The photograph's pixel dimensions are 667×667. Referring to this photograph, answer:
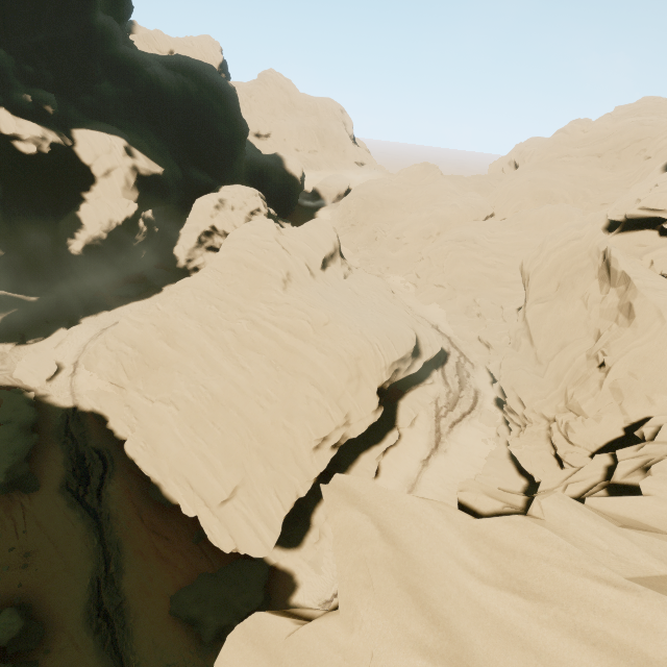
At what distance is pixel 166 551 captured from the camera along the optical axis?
23.6m

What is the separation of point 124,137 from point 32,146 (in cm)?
1071

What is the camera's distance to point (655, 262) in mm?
19453

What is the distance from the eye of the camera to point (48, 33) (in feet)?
131

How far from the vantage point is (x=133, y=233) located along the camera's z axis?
41750 millimetres

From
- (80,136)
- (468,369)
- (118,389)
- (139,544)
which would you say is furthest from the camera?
(80,136)

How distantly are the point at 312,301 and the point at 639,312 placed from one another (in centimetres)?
2153

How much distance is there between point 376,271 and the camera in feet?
187

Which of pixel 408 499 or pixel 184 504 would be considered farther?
pixel 184 504

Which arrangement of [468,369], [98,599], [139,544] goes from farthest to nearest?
1. [468,369]
2. [139,544]
3. [98,599]

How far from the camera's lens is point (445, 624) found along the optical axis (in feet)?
15.1

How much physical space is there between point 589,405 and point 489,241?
31.9m

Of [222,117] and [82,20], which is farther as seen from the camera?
[222,117]

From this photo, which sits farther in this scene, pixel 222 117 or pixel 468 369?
pixel 222 117

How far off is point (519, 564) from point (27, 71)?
58.9m

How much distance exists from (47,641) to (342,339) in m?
25.7

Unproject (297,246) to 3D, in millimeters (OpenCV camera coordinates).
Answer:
(-3760, -9100, 34875)

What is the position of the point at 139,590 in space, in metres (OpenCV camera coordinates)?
(-12.99, 17.16, 22.28)

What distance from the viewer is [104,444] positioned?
2823 cm

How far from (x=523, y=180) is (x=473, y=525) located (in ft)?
187

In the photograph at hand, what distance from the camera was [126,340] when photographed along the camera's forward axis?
3003 cm

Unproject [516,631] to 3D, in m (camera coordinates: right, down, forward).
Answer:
(2.42, 3.94, 4.42)

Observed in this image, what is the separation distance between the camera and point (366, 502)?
5961mm
